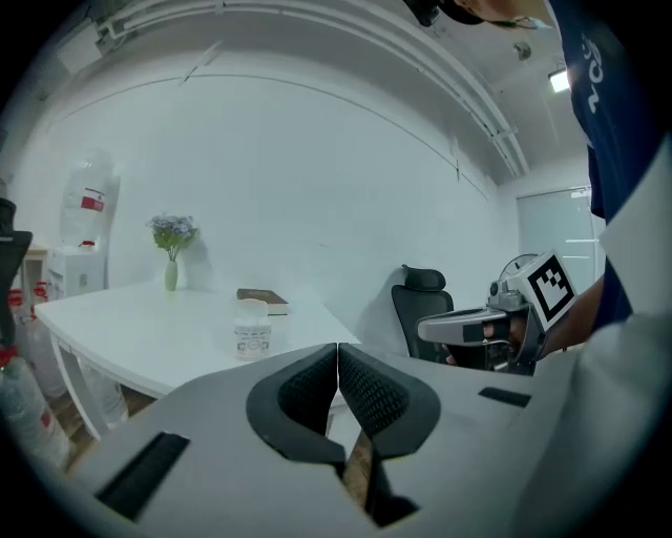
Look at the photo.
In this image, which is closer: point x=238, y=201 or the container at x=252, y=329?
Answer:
the container at x=252, y=329
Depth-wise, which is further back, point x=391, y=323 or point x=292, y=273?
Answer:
point x=391, y=323
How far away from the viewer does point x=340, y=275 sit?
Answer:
903 millimeters
